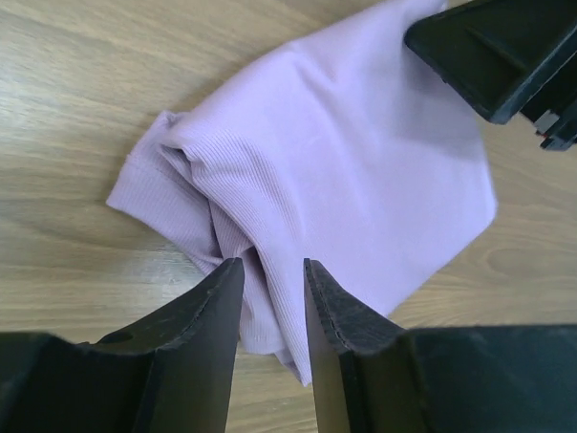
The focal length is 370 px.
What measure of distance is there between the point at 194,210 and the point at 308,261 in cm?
7.6

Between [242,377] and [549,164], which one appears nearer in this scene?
[242,377]

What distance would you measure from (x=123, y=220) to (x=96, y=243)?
0.02 m

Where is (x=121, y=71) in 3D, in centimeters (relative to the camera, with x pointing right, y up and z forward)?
(-7.7, 6.7, 17.3)

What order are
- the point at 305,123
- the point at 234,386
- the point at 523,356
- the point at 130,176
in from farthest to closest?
the point at 234,386 > the point at 305,123 > the point at 130,176 > the point at 523,356

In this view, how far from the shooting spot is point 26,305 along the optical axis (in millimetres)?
168

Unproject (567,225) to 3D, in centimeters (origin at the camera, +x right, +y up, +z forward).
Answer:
(32.1, -1.0, 42.6)

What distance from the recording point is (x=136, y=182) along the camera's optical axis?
174mm

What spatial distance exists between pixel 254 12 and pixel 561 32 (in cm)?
14.3

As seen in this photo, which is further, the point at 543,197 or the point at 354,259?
the point at 543,197

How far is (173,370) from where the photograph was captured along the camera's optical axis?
60mm

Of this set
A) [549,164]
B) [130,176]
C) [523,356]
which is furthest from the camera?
[549,164]

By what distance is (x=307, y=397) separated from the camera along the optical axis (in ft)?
0.86

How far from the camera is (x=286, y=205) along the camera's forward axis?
199mm

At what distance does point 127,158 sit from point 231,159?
4.8 centimetres

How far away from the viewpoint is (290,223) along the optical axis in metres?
0.20

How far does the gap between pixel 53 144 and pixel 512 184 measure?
36.9 cm

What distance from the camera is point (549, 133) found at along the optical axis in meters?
0.18

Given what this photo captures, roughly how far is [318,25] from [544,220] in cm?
33.2

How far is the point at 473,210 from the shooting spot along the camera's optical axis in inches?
11.47

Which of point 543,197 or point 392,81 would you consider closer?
point 392,81

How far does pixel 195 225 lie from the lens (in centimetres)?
19.0

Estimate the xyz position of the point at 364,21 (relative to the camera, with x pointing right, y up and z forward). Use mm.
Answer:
(41, 105, 202)
